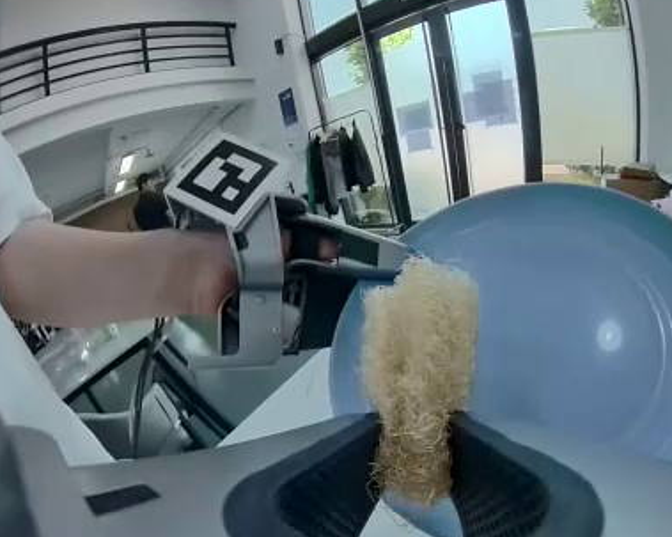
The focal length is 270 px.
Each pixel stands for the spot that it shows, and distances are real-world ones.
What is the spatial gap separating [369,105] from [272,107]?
1.535 m

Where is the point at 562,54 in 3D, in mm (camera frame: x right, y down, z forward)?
(1762, -1929, 1398)

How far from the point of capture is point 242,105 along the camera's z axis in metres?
4.096

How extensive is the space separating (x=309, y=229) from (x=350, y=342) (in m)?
0.092

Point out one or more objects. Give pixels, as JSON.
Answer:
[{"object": "sponge", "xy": [417, 365]}]

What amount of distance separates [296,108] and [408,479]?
3.965 m

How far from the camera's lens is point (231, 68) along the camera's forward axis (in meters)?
3.551

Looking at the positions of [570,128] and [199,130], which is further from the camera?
[199,130]

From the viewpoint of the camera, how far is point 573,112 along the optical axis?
5.031 feet

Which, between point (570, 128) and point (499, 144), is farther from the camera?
point (499, 144)

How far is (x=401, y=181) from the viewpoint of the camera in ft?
10.151

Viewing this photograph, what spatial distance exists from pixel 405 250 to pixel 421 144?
9.789 feet

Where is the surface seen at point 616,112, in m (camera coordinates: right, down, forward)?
(2.182, -1.390, 1.256)

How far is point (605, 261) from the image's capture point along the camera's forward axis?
124 mm

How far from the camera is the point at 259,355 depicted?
0.173 m

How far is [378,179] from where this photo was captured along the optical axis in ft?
10.612

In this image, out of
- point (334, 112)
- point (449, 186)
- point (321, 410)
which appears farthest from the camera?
point (334, 112)

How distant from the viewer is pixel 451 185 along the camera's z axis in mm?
2617
